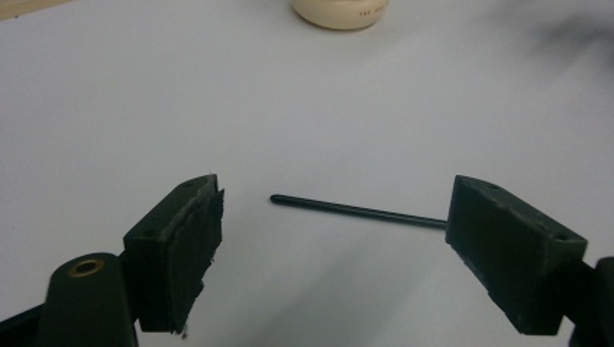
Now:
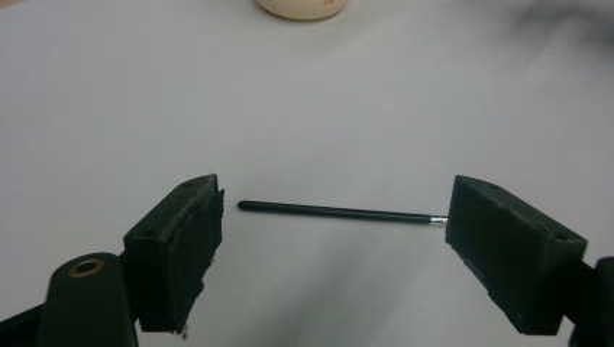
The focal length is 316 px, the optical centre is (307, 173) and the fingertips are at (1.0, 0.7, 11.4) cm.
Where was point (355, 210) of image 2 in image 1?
[358, 208]
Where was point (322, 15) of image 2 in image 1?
[357, 25]
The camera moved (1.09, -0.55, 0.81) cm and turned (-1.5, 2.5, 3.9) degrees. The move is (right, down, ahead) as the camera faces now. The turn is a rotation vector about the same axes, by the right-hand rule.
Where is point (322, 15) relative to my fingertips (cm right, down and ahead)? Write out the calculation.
Same point in image 1: (357, 25)
Lens distortion: small, but the shift is too small to rely on once the turn is undone
Estimated depth ≈ 29.5 cm
Right of the camera ≈ 1.4 cm
Down from the camera ≈ -15.0 cm
Offset = (right, down, depth) − fingertips = (1.4, -15.0, 29.5) − (1.0, 0.7, 11.4) = (0.4, -15.7, 18.1) cm
Between the fingers? no
